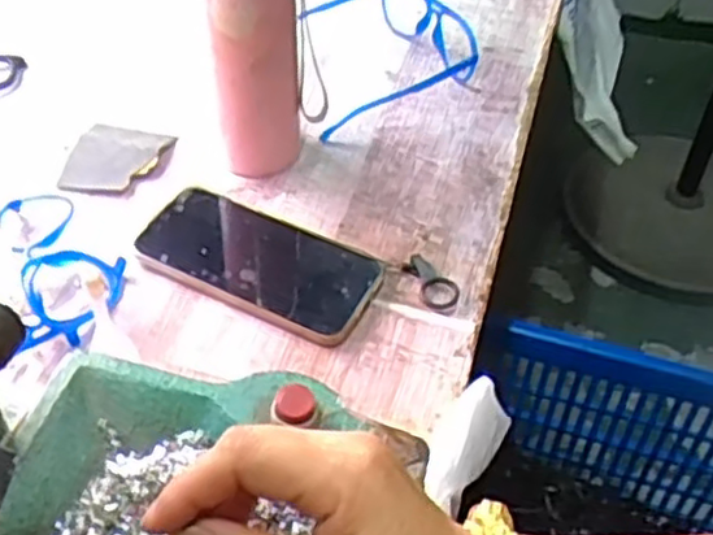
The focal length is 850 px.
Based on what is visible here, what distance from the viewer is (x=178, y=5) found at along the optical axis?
1.853ft

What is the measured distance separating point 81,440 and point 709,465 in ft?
2.816

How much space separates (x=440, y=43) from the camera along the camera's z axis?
0.745 meters

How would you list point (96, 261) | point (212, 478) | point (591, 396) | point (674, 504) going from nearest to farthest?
point (212, 478)
point (96, 261)
point (591, 396)
point (674, 504)

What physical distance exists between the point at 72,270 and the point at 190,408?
17.3 centimetres

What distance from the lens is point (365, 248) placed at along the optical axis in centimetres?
58.3

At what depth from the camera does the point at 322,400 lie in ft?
1.357

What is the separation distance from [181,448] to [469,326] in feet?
0.695

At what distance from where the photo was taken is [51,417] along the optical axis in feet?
1.327

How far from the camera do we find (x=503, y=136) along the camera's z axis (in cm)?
68.1

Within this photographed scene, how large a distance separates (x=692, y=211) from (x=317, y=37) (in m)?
1.224

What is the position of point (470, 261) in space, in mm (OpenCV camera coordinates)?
(77, -4, 582)

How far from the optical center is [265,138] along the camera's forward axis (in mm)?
621

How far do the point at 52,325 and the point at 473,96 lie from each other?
0.394 meters

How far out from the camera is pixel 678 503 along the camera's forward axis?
111.3 cm

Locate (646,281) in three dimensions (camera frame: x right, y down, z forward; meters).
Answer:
(0.540, 0.025, 1.619)

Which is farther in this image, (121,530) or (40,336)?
(40,336)

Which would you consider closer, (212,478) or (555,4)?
(212,478)

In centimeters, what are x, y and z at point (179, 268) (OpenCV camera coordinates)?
(-11.7, 0.0, 55.9)

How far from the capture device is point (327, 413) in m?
0.410

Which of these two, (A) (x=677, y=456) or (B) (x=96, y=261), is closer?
(B) (x=96, y=261)

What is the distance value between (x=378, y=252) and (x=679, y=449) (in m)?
0.630

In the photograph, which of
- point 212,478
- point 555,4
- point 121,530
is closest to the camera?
point 212,478
